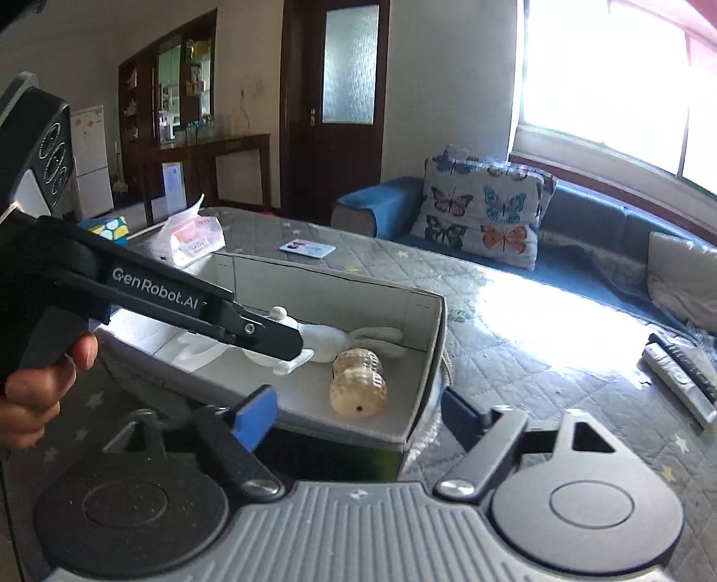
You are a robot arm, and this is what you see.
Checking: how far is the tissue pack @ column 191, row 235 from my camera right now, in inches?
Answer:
The range from the camera to the tissue pack @ column 191, row 235 is 18.9 inches.
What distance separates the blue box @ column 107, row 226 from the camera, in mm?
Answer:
Looking through the camera, the blue box @ column 107, row 226 is about 403 millimeters away.
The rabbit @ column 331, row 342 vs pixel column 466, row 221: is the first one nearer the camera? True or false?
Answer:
True
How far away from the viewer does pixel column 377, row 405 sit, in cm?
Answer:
The distance between the lens and pixel column 377, row 405 is 24.1 centimeters.
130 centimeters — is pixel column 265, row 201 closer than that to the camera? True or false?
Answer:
False
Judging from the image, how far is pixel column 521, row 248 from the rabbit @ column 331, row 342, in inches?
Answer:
distance from pixel column 521, row 248 to the rabbit @ column 331, row 342 is roughly 51.5 inches
